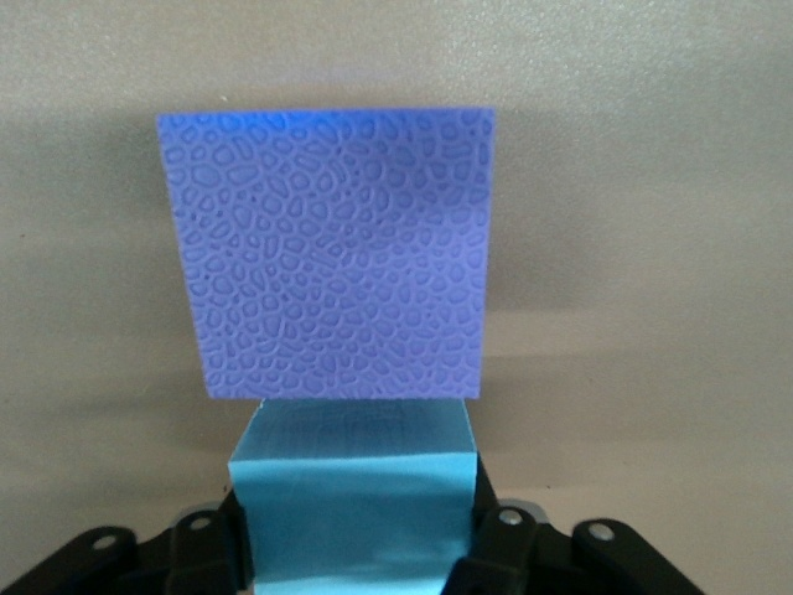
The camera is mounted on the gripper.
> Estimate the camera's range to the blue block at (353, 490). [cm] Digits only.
11.9
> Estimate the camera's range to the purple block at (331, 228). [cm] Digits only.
9.4
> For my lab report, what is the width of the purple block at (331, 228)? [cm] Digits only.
6.1
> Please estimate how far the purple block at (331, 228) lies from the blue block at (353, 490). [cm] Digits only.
6.7
